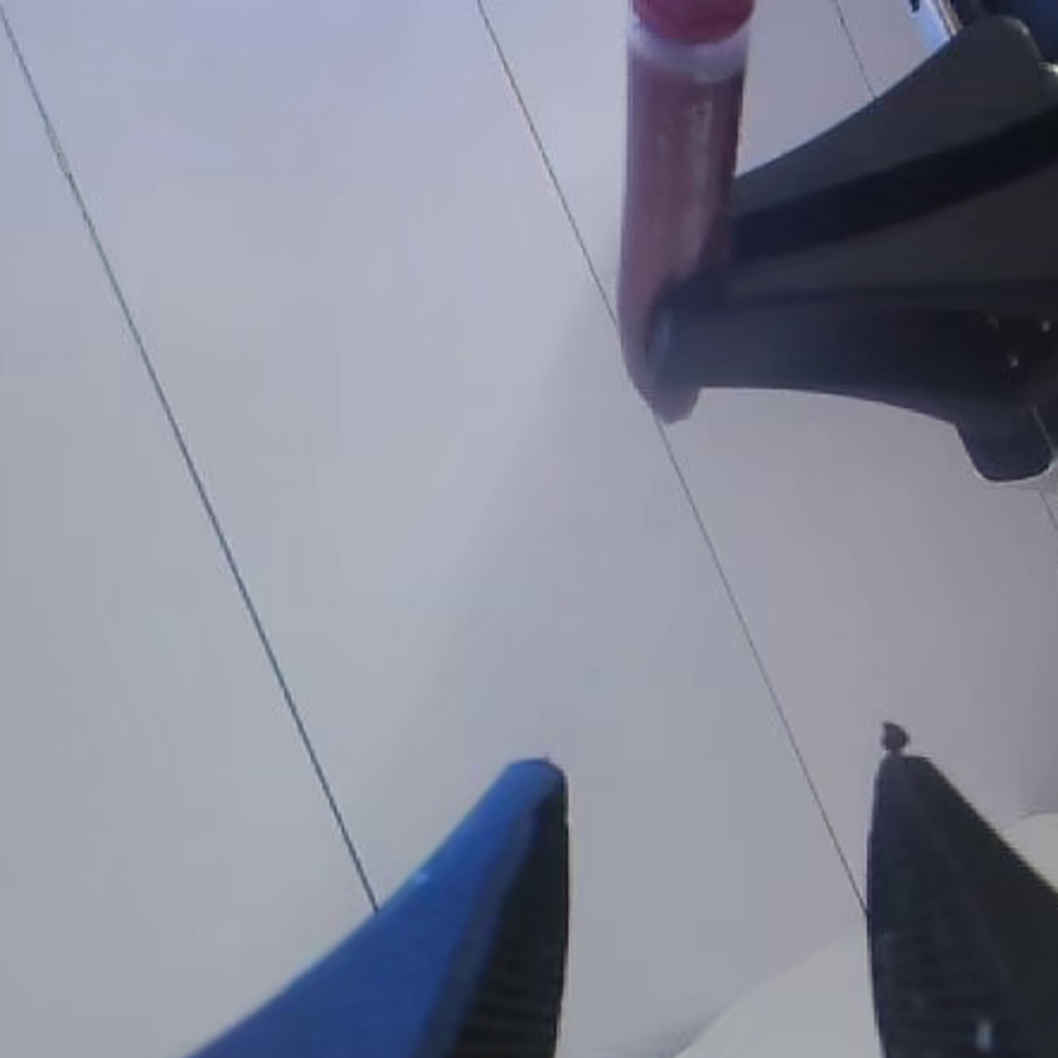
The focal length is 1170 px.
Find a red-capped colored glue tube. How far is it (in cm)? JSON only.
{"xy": [684, 41], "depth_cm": 12.9}
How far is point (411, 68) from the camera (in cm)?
108.0
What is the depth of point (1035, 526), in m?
1.22
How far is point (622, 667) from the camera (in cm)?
102.2
